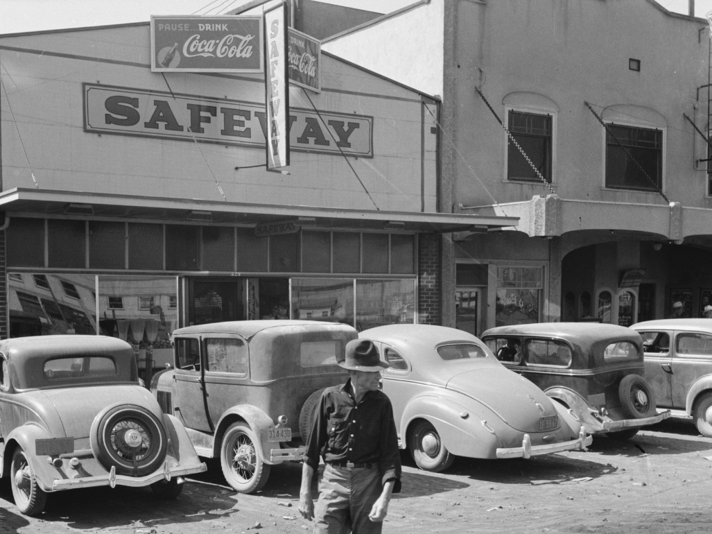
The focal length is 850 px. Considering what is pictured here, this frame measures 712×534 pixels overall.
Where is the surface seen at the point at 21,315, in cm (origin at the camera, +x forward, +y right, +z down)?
(1283, -503, 73)

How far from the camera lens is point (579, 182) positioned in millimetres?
19113

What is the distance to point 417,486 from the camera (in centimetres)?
926

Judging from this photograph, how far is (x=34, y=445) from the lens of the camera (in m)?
7.56

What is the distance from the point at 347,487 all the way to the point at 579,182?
49.9 feet

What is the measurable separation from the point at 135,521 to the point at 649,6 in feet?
57.6

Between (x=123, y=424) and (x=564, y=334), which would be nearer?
(x=123, y=424)

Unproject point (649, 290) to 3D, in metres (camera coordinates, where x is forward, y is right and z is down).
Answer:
(22.54, 7.72, 0.63)

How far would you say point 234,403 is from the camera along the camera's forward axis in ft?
30.7

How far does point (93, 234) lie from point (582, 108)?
11.3m

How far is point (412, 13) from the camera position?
59.9 ft

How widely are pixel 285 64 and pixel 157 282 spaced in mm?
4148

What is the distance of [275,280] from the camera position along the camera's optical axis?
1547 cm

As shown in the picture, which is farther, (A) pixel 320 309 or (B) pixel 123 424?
(A) pixel 320 309

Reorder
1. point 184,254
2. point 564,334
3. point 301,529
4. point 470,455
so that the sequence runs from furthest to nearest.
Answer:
point 184,254 → point 564,334 → point 470,455 → point 301,529

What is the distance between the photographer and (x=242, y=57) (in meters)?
14.9

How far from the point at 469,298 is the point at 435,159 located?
302cm

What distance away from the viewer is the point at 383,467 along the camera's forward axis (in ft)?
17.0

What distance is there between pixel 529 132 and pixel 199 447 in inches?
458

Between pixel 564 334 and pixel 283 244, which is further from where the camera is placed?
pixel 283 244

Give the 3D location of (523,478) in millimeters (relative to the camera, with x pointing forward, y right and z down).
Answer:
(9748, 1912, 2405)

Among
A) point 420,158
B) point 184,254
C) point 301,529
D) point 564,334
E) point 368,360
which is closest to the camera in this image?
point 368,360

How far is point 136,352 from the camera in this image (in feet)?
45.4
